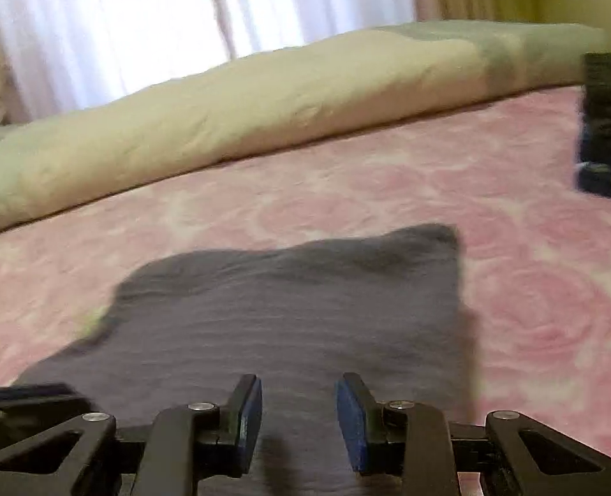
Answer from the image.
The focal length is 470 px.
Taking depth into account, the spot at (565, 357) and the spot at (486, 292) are 3.6 in apart.
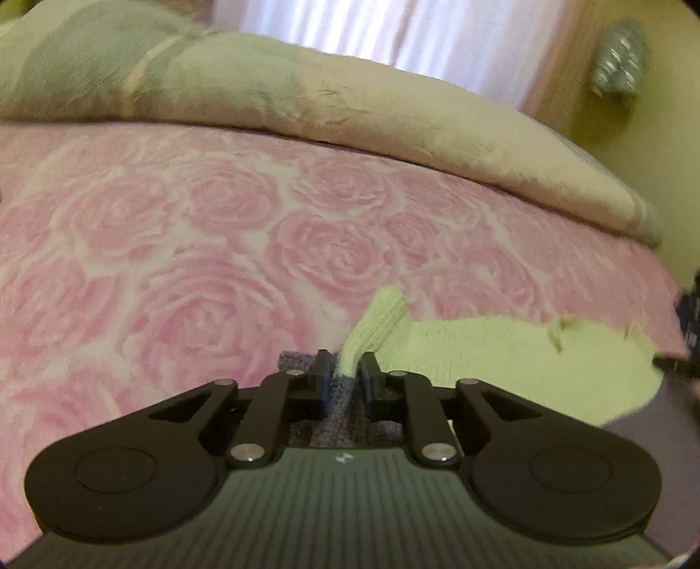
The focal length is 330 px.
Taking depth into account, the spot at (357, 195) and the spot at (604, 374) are 12.4 in apart.
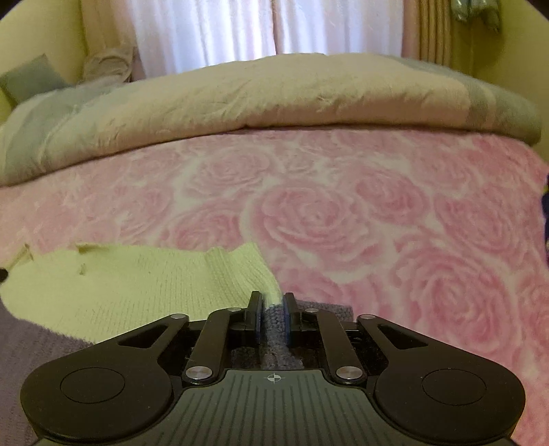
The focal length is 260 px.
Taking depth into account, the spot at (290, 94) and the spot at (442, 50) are 64.8 in apart.
